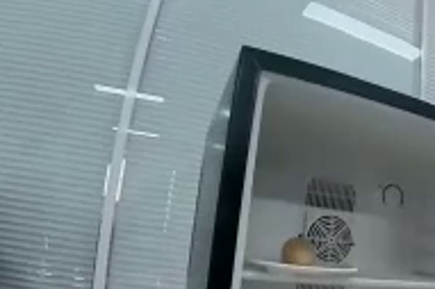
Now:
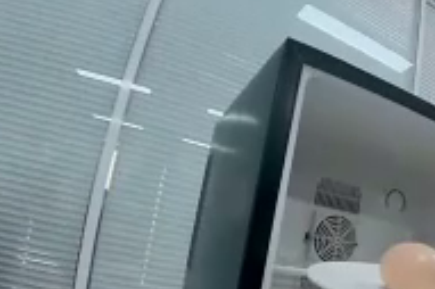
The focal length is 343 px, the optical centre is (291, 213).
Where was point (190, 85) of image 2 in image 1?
[196, 89]
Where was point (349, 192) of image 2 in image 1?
[342, 190]
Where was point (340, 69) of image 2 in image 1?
[305, 71]
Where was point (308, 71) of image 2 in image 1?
[267, 77]
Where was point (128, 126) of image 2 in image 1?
[138, 135]
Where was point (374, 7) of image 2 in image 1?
out of view
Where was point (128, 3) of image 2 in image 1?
[128, 14]
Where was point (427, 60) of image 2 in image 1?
[433, 46]
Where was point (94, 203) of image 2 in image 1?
[106, 216]
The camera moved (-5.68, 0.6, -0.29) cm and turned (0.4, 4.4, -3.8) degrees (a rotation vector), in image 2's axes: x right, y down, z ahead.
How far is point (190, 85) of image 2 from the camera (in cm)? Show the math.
Same point in image 1: (196, 89)
Lens distortion: too large to triangulate
Depth by eye ≈ 103.1 cm
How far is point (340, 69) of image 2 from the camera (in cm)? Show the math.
Same point in image 1: (305, 71)
Lens distortion: too large to triangulate
Depth by eye ≈ 33.7 cm
